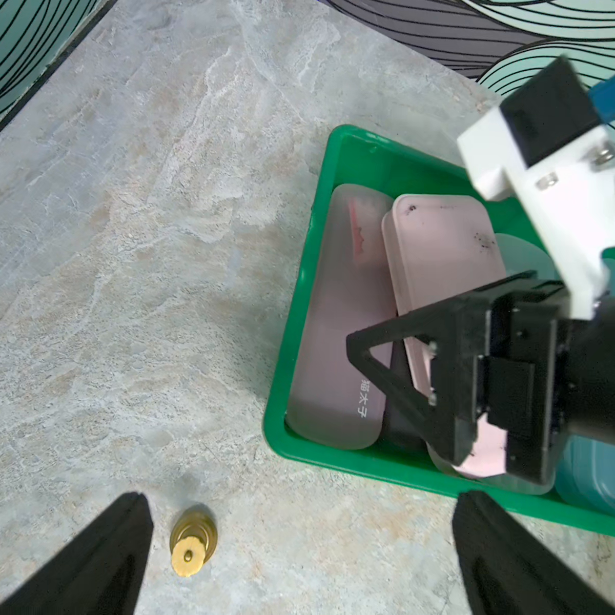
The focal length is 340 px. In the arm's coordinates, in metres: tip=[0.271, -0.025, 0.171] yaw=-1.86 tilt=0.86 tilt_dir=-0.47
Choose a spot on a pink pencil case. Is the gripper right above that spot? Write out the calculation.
Pink pencil case: at (441, 255)
Spot straight below the gripper: (256, 473)
Error right in the image ≈ 0.135 m
Error up in the image ≈ 0.150 m
Image right, in the arm's axes = (cos(yaw), sin(yaw)) = (cos(-1.86), sin(-1.86)) = (-0.285, -0.958)
Image up, in the arm's axes = (-sin(yaw), cos(yaw)) = (0.958, -0.285)
Move = error right · image right + error up · image up = 0.135 · (-0.285, -0.958) + 0.150 · (0.958, -0.285) = (0.105, -0.172) m
New position = tip + move = (0.271, -0.025) + (0.105, -0.172) = (0.376, -0.197) m
Length of the move = √(0.105² + (-0.172)²) = 0.202 m
Lined up (within 0.02 m)? 0.202 ≥ 0.02, so no
